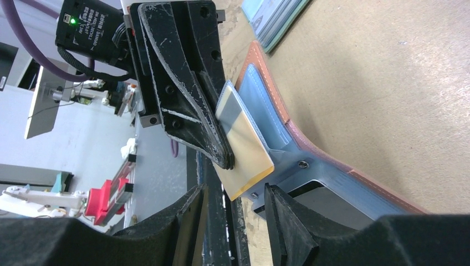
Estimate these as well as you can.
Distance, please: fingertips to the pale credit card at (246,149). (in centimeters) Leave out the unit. 2.2
